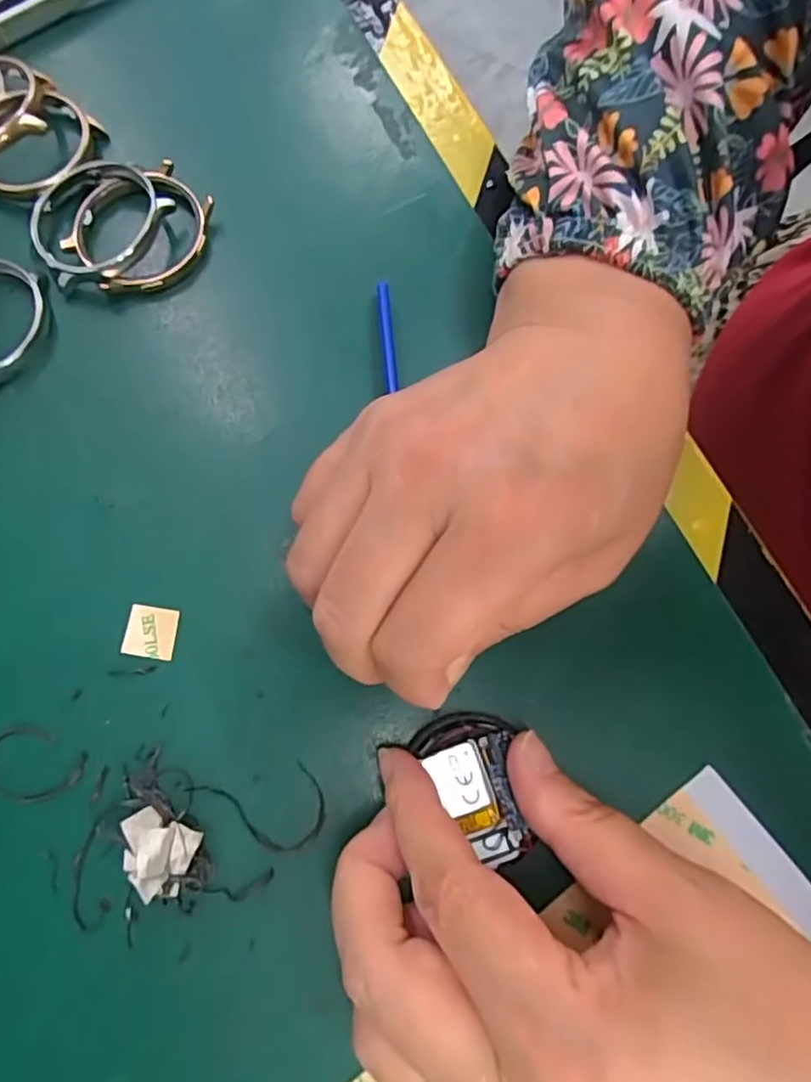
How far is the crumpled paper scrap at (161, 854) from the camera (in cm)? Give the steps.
Edge pixels: (149, 805), (149, 904)
True span ≈ 2.7 cm
Span in pixels = 904 - 805 = 99 px
Focal length ≈ 630 px
Depth = focal length × true span / span in pixels = 630 × 2.7 / 99 = 17.2 cm
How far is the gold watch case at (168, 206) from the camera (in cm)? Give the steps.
Edge pixels: (187, 185), (95, 282)
True span ≈ 4.8 cm
Span in pixels = √((187 - 95)² + (282 - 185)²) = 134 px
Depth = focal length × true span / span in pixels = 630 × 4.8 / 134 = 22.6 cm
